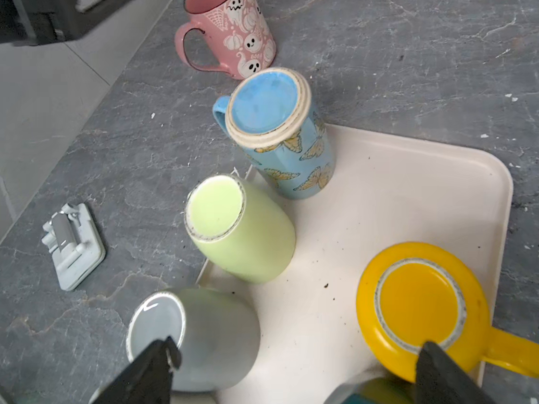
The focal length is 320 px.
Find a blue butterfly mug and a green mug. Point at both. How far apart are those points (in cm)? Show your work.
Blue butterfly mug: at (281, 132), depth ≈ 27.3 cm
Green mug: at (240, 231), depth ≈ 26.4 cm
Difference in the image plane ≈ 8.3 cm
Depth difference = 27.3 − 26.4 = 0.9 cm
Distance = √(difference in the image plane² + depth difference²) = √(8.3² + 0.9²) = 8.3 cm
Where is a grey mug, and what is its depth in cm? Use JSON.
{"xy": [202, 336], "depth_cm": 24.7}
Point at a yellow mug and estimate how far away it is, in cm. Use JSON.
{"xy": [420, 310], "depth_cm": 19.6}
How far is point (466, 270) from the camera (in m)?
0.201
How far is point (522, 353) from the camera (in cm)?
18.7
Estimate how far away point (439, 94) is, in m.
0.373
